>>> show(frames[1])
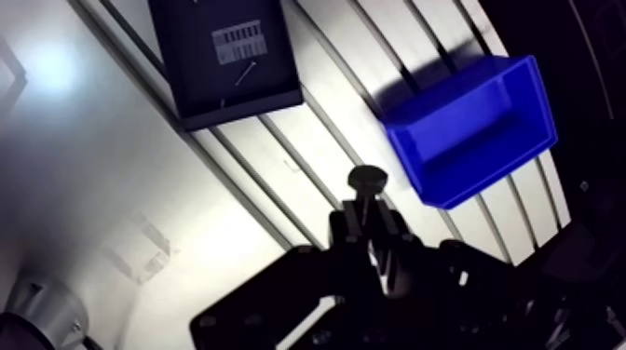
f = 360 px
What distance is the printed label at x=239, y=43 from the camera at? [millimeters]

340 mm

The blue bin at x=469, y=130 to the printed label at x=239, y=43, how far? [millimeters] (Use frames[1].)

275 mm

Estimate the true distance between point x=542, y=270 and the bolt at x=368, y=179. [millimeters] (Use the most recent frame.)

1230 mm

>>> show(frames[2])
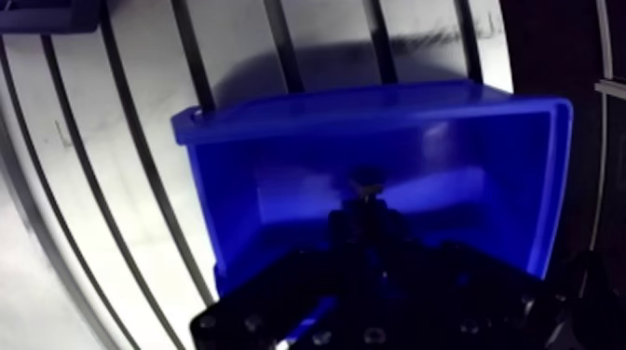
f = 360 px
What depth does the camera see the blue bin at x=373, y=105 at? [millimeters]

136 mm

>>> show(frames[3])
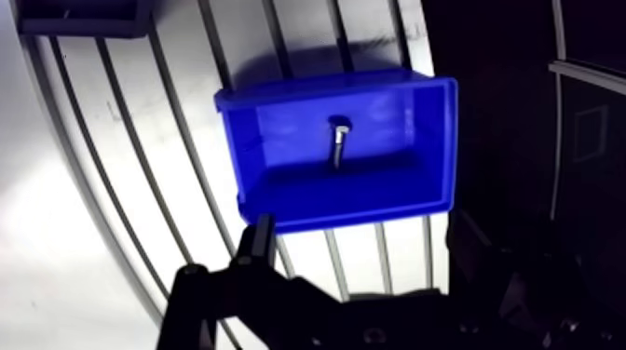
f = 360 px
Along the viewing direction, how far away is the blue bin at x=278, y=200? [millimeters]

289 mm

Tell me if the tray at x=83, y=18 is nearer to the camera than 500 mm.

yes

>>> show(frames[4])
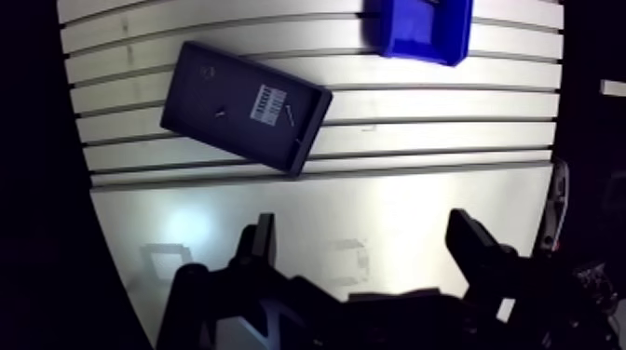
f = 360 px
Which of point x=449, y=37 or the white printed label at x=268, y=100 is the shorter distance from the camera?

point x=449, y=37

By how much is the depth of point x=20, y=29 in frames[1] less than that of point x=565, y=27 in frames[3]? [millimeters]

777 mm

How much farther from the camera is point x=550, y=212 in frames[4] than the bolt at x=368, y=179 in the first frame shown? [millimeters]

376 mm

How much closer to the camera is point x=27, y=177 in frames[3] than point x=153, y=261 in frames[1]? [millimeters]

125 mm

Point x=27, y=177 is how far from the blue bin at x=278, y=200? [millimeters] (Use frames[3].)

275 mm

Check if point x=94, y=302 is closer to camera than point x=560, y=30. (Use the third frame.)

yes

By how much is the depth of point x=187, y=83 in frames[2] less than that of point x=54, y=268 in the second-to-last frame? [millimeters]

161 mm

